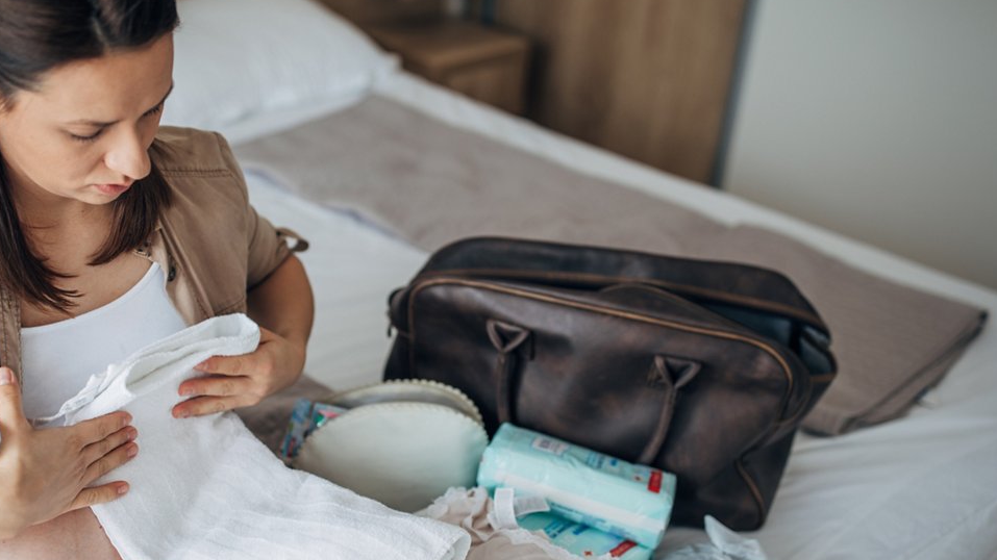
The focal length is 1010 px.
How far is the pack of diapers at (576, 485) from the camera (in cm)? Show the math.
Endpoints: (486, 447), (671, 517)
Physical size ≈ 22.9 cm
Size in pixels = √((671 - 486)² + (517 - 447)²) = 198 px
Distance from the camera = focal length · physical size / size in pixels = 1010 · 22.9 / 198 = 116.8 cm
